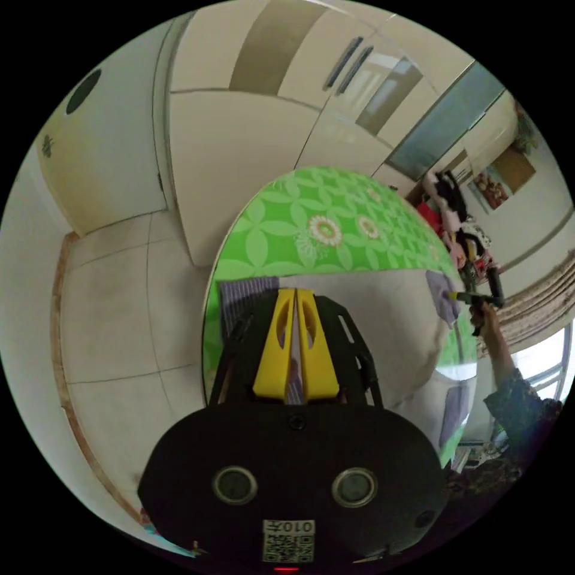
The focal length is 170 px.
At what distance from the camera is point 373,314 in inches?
10.61

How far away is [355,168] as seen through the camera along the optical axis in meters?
0.650

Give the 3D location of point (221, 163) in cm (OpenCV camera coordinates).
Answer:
(-23.3, -44.5, 45.2)

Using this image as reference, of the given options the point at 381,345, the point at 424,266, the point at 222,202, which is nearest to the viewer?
the point at 381,345

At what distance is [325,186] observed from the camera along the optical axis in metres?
0.356

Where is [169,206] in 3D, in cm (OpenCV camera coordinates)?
(-95.6, -68.3, 103.4)

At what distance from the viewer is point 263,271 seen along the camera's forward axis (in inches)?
8.74

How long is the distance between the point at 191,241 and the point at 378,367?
3.002ft

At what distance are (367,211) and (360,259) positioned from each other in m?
0.183

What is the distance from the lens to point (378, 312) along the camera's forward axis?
0.906 ft

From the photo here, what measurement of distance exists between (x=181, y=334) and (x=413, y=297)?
1.092m

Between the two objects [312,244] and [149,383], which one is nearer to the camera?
[312,244]

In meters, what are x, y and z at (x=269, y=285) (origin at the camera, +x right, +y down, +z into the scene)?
(-0.025, -0.009, 0.208)

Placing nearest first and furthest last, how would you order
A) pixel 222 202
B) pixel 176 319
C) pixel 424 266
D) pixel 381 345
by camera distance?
pixel 381 345 < pixel 424 266 < pixel 222 202 < pixel 176 319

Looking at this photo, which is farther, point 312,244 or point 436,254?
point 436,254

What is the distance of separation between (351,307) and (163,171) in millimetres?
1357

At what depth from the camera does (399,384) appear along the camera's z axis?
243 mm

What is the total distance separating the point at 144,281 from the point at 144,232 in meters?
0.410

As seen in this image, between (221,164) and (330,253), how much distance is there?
0.517 metres

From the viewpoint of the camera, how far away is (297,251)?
254 mm

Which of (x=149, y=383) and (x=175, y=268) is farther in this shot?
(x=175, y=268)

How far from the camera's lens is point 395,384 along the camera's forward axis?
24.0cm

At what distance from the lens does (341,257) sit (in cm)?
28.6
